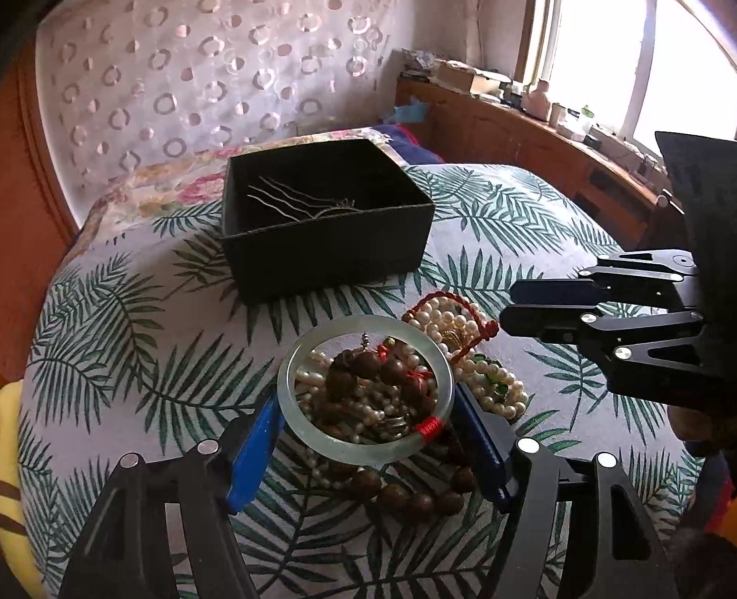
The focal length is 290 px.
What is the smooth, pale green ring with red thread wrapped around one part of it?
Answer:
It appears to be a bangle.
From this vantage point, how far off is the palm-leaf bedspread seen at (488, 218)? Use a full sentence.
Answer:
Looking through the camera, the palm-leaf bedspread seen at (488, 218) is about 27.4 cm away.
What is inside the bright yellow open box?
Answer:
The open box is black rather than yellow, and it contains some thin, light-coloured strands.
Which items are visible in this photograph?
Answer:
The photograph shows an open box, a pile of beaded jewellery, a pale bangle, a leaf-patterned cover, a cluttered wooden ledge, a window and gripper jaws.
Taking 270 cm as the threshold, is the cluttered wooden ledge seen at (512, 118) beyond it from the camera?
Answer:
nope
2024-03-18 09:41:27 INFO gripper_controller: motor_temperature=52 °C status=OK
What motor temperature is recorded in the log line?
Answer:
The recorded motor temperature is 52 °C.
